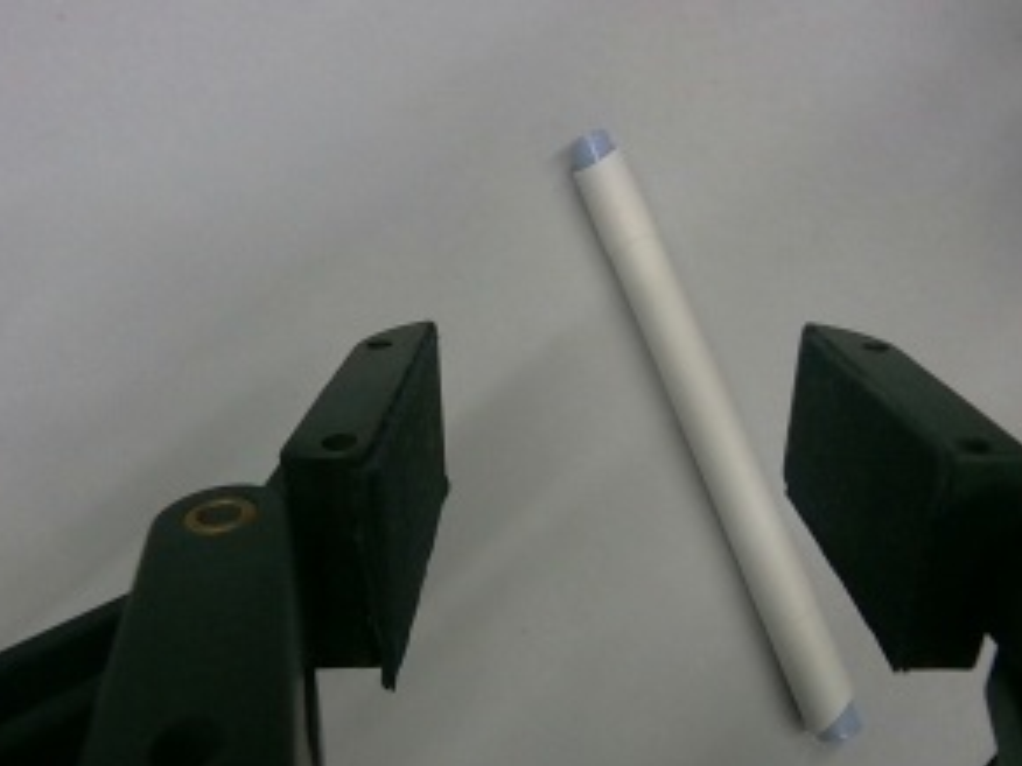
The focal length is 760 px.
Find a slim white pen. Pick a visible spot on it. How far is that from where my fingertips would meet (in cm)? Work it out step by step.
Where the fingertips would meet: pixel (631, 433), depth ≈ 11.2 cm
Slim white pen: pixel (778, 578), depth ≈ 17.1 cm
Forward = object depth - fingertip depth = 17.1 - 11.2 = 5.9 cm
Right of the fingertips ≈ 3.8 cm
Down from the fingertips ≈ 3.4 cm
Total distance = √(forward² + right² + down²) = √(5.9² + 3.8² + 3.4²) = 7.8 cm
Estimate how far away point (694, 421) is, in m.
0.176
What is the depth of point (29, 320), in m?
0.163
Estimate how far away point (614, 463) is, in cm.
17.7
